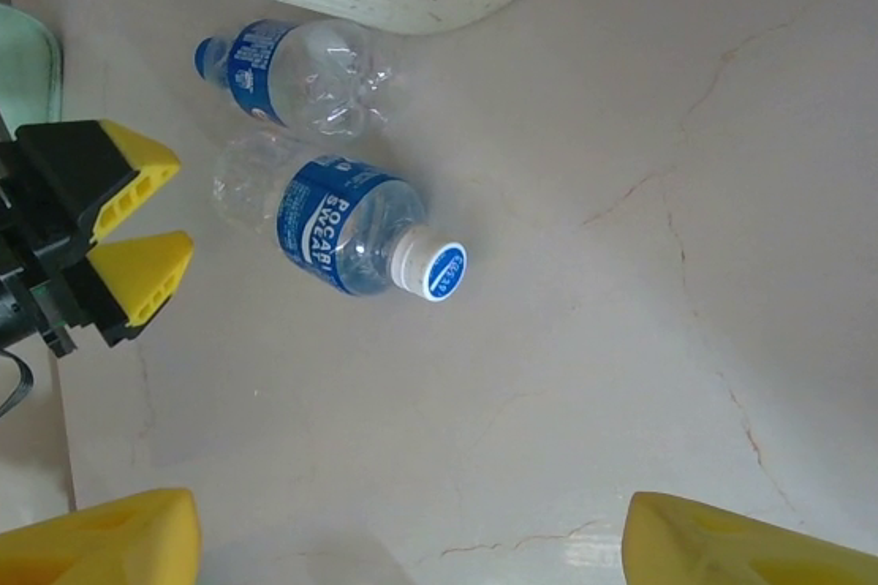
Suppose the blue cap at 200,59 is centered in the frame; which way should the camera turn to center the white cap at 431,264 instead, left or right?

Right.

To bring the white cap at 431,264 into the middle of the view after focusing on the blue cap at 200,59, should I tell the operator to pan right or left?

Right.

